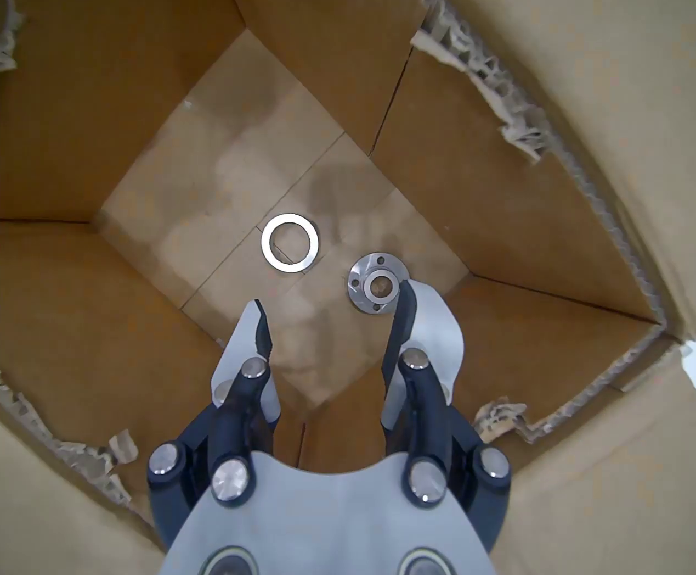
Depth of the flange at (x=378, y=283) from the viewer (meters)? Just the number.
0.257
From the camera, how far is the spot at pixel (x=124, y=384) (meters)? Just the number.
0.162
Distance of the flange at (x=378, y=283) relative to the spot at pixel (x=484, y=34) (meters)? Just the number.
0.194
